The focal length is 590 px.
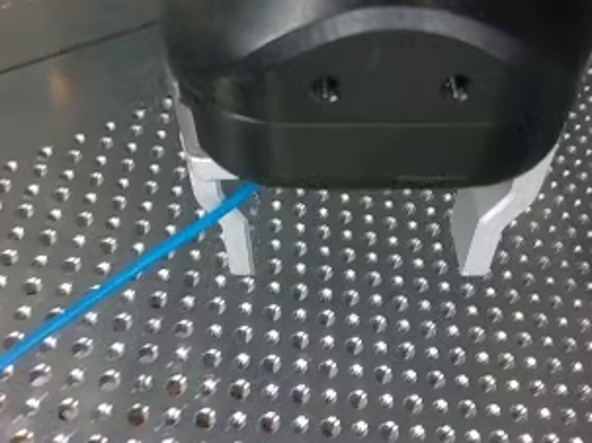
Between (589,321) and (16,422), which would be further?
(589,321)

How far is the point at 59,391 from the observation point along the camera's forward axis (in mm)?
251

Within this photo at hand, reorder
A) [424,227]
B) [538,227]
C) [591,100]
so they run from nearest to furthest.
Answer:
1. [424,227]
2. [538,227]
3. [591,100]

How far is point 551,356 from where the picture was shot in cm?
32.0

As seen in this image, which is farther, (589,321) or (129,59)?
(129,59)

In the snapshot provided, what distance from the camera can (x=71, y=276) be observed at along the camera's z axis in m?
0.286

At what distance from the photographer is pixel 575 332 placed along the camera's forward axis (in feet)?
1.101

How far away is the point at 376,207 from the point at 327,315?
3.35 inches

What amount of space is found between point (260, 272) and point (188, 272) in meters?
0.037

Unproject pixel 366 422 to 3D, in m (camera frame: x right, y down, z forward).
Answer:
(0.033, 0.094, 0.273)

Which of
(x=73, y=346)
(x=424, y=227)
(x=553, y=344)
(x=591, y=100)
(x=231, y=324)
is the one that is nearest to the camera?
(x=73, y=346)

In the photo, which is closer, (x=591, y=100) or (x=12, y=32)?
(x=12, y=32)

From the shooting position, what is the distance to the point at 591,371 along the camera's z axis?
12.62 inches

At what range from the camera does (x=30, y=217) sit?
11.88 inches

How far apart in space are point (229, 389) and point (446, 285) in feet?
0.463

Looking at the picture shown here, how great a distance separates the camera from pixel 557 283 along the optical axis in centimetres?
35.6

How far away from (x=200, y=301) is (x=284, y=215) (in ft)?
0.247

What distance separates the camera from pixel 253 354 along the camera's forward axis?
281mm

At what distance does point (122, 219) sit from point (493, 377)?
0.688ft

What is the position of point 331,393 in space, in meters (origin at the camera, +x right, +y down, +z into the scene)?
(0.017, 0.082, 0.279)

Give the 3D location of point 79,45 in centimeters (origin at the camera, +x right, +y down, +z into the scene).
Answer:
(-13.9, -11.3, 39.0)

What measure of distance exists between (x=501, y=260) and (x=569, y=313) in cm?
4.9

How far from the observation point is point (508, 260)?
359mm
